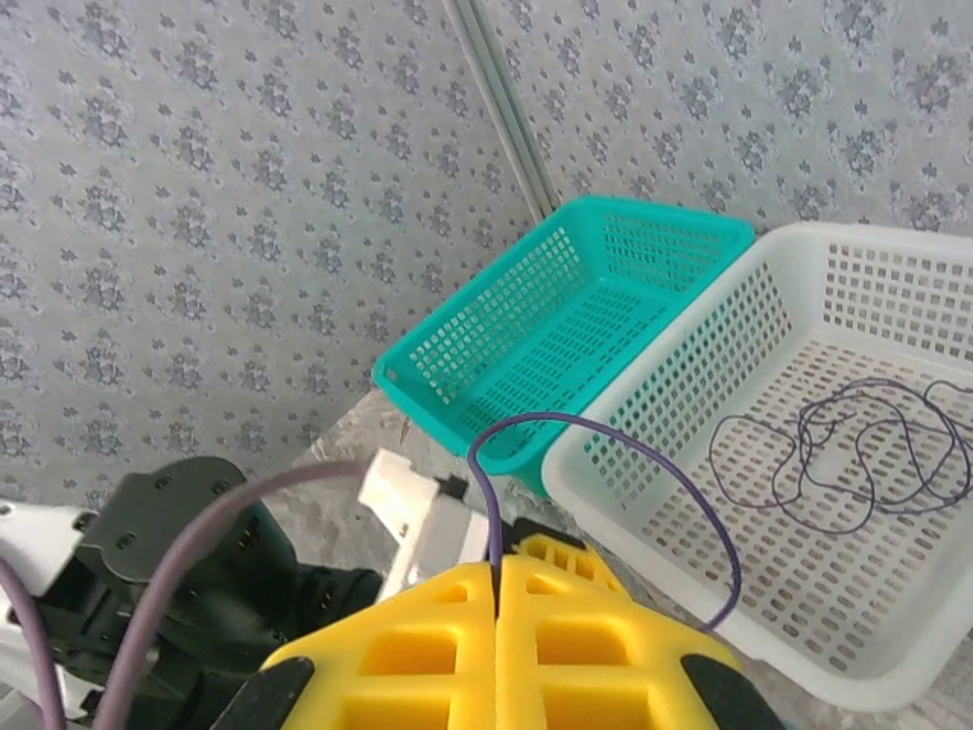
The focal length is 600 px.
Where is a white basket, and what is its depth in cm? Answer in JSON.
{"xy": [826, 304], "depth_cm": 54.3}
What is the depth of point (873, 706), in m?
0.272
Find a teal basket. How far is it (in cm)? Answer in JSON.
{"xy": [549, 323], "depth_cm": 74.5}
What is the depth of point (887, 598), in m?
0.387
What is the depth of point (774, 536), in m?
0.444
